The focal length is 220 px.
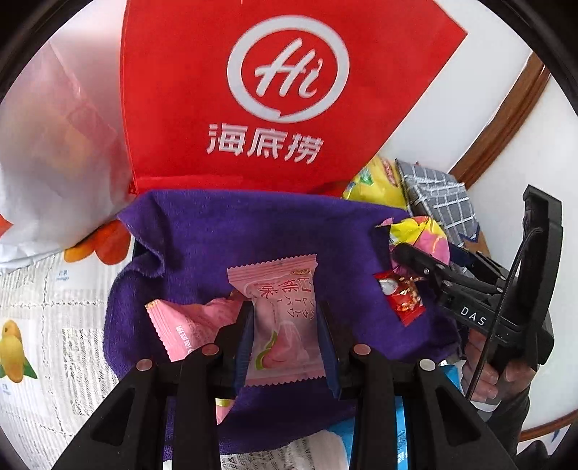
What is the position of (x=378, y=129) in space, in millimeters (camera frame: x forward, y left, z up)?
(166, -85, 110)

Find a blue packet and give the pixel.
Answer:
(401, 434)

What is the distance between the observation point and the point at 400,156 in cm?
38.4

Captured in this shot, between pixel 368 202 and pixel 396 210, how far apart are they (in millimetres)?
45

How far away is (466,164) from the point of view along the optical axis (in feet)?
1.372

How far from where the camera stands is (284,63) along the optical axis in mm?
106

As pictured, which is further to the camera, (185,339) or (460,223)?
(460,223)

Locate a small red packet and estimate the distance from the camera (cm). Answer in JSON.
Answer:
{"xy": [401, 296], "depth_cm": 22.7}

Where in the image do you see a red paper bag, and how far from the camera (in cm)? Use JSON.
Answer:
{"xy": [281, 90], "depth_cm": 12.4}

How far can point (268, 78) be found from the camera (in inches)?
4.48

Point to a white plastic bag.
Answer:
[47, 152]

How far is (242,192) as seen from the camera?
19.9 centimetres

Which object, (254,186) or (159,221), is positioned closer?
(159,221)

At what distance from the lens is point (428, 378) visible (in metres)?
0.055

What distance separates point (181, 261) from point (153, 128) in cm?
11.4

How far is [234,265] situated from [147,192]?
105 mm

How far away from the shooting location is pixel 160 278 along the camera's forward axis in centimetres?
15.8

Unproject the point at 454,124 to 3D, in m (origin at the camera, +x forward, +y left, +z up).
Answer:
(0.318, -0.371, 0.278)

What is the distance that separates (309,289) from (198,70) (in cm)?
15.0

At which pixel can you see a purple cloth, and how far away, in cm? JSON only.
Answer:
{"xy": [260, 231], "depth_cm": 22.1}

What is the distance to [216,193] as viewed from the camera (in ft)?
0.622

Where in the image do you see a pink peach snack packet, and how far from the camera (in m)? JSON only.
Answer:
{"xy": [280, 318], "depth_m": 0.112}
